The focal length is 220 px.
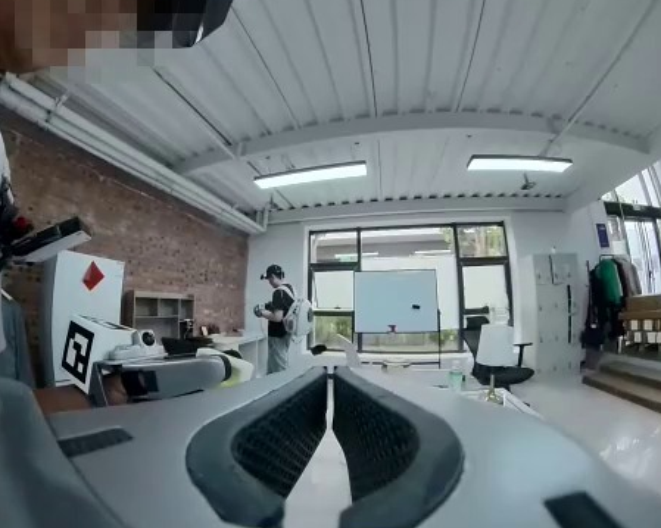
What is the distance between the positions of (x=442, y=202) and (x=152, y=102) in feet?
12.816

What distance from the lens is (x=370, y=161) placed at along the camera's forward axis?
2472 mm

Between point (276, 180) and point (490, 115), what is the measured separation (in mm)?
2157

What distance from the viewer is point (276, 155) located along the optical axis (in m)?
2.339

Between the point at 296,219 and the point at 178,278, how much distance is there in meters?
2.132

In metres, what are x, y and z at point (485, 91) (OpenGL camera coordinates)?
(1.269, 1.396, -1.331)

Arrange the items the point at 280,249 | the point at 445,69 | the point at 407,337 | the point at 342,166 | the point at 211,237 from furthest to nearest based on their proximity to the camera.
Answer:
the point at 280,249
the point at 407,337
the point at 211,237
the point at 342,166
the point at 445,69

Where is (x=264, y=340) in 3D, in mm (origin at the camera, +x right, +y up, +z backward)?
(-1130, -1317, -3628)

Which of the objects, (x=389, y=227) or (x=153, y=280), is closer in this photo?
(x=153, y=280)

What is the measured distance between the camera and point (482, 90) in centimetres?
132.6

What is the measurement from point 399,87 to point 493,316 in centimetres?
302.5

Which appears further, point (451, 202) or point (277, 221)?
point (277, 221)

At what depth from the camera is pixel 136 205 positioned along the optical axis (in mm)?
1915

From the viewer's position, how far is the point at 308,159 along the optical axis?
2445 mm

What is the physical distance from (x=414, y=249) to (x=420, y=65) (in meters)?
2.891

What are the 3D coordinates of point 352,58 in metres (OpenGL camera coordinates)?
(0.161, 1.431, -1.213)

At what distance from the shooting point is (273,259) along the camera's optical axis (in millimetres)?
3983

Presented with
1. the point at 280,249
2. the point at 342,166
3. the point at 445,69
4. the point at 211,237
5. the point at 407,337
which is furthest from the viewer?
the point at 280,249

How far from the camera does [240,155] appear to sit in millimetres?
2025

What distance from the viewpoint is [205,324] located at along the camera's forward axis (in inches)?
114.99

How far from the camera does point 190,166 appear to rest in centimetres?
220.3

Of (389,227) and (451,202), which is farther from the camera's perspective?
(389,227)

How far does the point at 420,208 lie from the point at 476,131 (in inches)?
72.48
